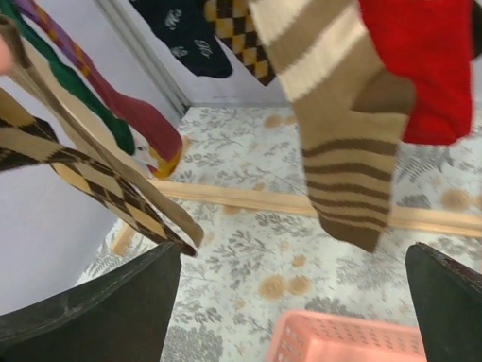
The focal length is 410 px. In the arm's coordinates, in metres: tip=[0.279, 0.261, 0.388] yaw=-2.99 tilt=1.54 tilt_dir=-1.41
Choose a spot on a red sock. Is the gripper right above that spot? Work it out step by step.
Red sock: pixel (420, 48)
Spot straight below the gripper: below the image
Gap right in the image ≈ 0.072 m
Gap up in the image ≈ 0.178 m
Image right, in the arm's axes = (cos(yaw), sin(yaw)) = (cos(-2.99), sin(-2.99)) = (-0.989, -0.151)
Image up, in the arm's axes = (-sin(yaw), cos(yaw)) = (0.151, -0.989)
Move = gap right × image right + gap up × image up = 0.072 × (-0.989, -0.151) + 0.178 × (0.151, -0.989) = (-0.044, -0.187) m
Target = tip + move = (0.279, 0.261) + (-0.044, -0.187) = (0.235, 0.074) m
Length of the move = √((-0.044)² + (-0.187)²) = 0.192 m
Lined up (within 0.02 m)? 0.192 ≥ 0.02, so no
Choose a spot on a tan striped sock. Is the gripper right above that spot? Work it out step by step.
Tan striped sock: pixel (345, 142)
Spot straight below the gripper: below the image
Gap right in the image ≈ 0.006 m
Gap up in the image ≈ 0.147 m
Image right, in the arm's axes = (cos(yaw), sin(yaw)) = (cos(-2.99), sin(-2.99)) = (-0.989, -0.151)
Image up, in the arm's axes = (-sin(yaw), cos(yaw)) = (0.151, -0.989)
Move = gap right × image right + gap up × image up = 0.006 × (-0.989, -0.151) + 0.147 × (0.151, -0.989) = (0.016, -0.146) m
Target = tip + move = (0.279, 0.261) + (0.016, -0.146) = (0.295, 0.115) m
Length of the move = √(0.016² + (-0.146)²) = 0.147 m
Lined up (within 0.02 m)? 0.147 ≥ 0.02, so no
